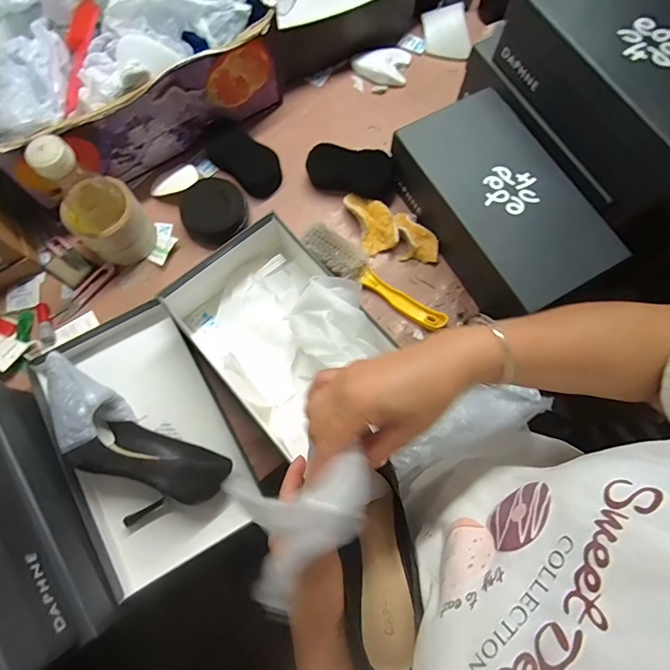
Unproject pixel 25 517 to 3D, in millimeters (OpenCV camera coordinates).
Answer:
(-298, 176, 407)

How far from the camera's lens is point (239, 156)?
617 millimetres

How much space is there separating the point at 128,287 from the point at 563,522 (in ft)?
1.857

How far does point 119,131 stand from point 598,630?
2.157 ft

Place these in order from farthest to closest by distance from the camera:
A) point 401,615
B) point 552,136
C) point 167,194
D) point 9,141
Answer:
point 167,194 → point 552,136 → point 9,141 → point 401,615

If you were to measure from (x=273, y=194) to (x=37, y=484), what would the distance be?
0.462 meters

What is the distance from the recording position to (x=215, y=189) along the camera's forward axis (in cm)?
58.4

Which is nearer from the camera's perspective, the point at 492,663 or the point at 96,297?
the point at 492,663

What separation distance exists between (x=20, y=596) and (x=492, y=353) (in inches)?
16.91

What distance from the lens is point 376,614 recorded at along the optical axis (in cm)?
34.0

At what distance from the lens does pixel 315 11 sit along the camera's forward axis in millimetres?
682

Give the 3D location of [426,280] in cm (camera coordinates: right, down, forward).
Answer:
(12.9, -7.7, 59.7)

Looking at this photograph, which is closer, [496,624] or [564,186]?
[496,624]

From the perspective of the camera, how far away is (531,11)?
0.494 meters

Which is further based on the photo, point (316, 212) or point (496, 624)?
point (316, 212)

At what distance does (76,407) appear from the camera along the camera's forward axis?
0.464 m

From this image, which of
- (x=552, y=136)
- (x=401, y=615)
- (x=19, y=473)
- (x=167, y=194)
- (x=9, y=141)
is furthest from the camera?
(x=167, y=194)

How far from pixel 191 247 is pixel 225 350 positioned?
0.167 meters

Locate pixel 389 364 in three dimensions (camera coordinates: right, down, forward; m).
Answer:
(0.037, 0.020, 0.287)

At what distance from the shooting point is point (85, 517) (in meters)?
0.472

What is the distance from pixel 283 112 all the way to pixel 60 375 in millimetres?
490

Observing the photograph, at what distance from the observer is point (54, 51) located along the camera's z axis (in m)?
0.508

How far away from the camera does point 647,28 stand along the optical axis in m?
0.469
